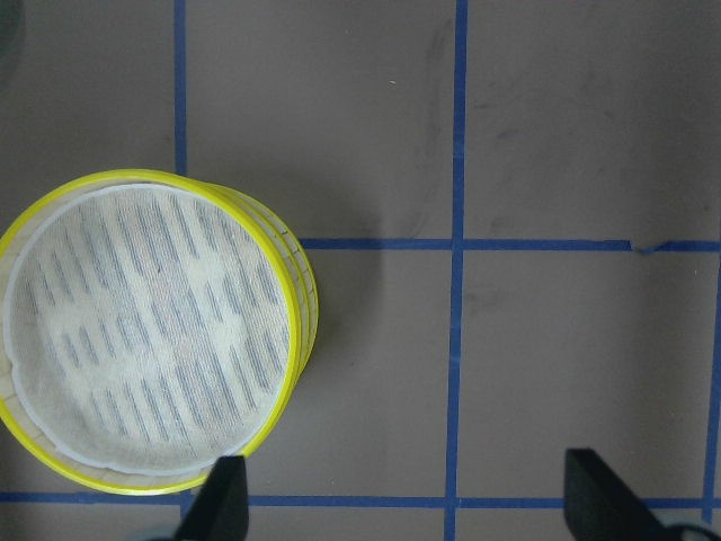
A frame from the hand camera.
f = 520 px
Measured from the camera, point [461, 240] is 459mm away.
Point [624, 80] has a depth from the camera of 446mm.
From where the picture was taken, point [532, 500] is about 479mm away.
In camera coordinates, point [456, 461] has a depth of 476mm.
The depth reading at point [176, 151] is 454mm.
